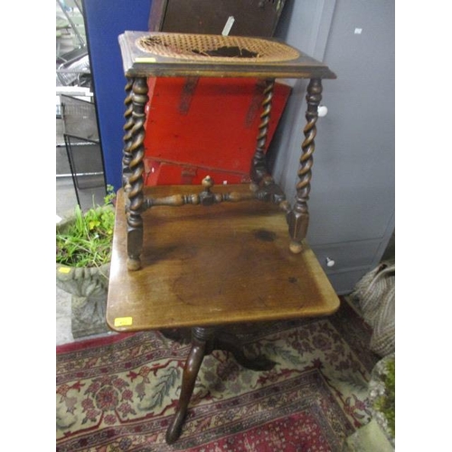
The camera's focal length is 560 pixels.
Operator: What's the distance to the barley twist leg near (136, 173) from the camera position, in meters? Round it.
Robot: Seen from the camera, the barley twist leg near (136, 173) lies at a depth of 1.22m.
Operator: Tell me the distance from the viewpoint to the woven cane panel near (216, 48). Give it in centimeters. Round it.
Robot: From where the picture was taken, the woven cane panel near (216, 48) is about 134cm away.
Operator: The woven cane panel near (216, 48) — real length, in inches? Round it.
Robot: The longest side of the woven cane panel near (216, 48) is approximately 15in.
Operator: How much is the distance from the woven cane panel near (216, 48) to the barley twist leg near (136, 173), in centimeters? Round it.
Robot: The real-world distance between the woven cane panel near (216, 48) and the barley twist leg near (136, 173) is approximately 37cm.
